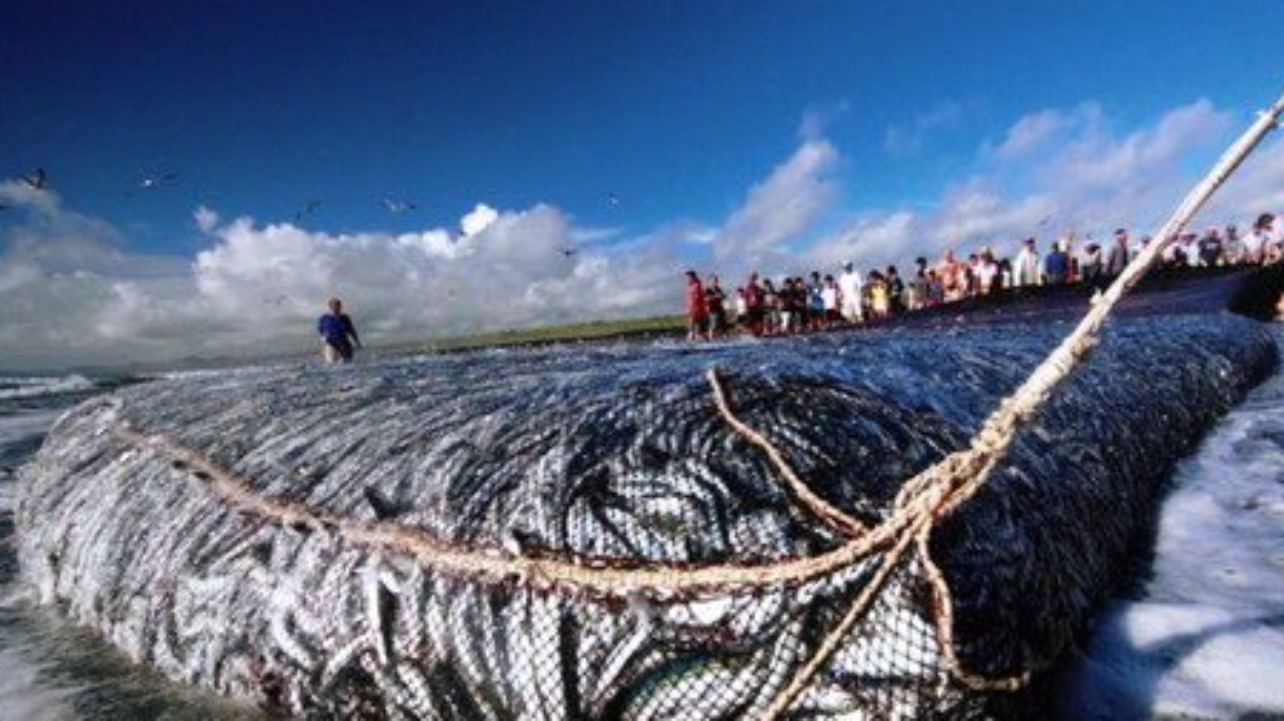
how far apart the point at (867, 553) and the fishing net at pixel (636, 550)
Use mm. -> That's roughly 876 millimetres.
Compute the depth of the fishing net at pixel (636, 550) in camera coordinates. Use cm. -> Maybe 314.1 centimetres.
